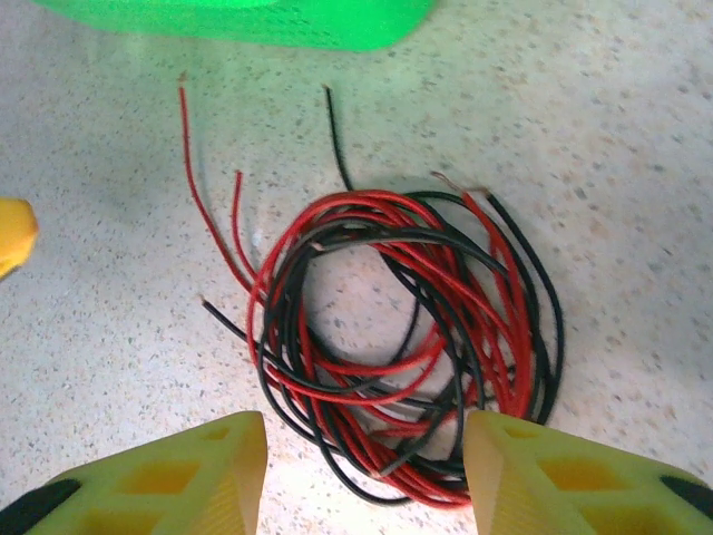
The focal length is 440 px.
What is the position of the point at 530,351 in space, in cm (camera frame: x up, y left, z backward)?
(-3.1, -6.8, -17.1)

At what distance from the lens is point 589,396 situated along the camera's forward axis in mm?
165

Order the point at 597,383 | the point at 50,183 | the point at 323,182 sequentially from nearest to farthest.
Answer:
the point at 597,383, the point at 323,182, the point at 50,183

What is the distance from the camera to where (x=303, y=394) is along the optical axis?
0.657ft

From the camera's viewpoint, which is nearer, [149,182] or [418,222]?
[418,222]

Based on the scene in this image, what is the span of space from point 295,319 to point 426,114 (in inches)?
4.69

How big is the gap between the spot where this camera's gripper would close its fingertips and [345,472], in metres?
0.126

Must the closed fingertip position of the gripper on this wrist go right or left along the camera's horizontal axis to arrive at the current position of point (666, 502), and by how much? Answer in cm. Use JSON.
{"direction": "right", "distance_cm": 3.9}

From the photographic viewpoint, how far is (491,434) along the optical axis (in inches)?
3.04

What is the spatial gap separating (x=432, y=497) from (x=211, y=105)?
0.260 metres

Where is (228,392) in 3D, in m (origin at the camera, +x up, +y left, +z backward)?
(-0.067, 0.072, -0.241)

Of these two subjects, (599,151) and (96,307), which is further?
(96,307)

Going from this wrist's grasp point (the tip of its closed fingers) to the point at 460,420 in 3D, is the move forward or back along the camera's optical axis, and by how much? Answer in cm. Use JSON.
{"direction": "forward", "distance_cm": 8.2}

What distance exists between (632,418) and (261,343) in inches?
6.06

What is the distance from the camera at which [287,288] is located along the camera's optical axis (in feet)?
0.691

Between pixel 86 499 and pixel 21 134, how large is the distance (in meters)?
0.451

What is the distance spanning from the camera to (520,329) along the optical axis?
0.168 m

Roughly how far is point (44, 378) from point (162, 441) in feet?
1.036

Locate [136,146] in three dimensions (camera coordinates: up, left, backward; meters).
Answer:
(0.090, 0.160, -0.312)

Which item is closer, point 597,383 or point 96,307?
point 597,383

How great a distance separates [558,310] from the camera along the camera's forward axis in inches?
6.73

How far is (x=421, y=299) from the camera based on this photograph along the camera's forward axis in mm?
187

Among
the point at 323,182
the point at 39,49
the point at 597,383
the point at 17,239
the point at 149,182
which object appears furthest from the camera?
the point at 39,49

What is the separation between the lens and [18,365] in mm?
335

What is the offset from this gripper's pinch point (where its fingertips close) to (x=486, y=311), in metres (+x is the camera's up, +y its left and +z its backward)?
(0.019, -0.050, -0.083)

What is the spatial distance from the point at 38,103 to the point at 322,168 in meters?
0.318

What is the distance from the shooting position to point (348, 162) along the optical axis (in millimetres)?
230
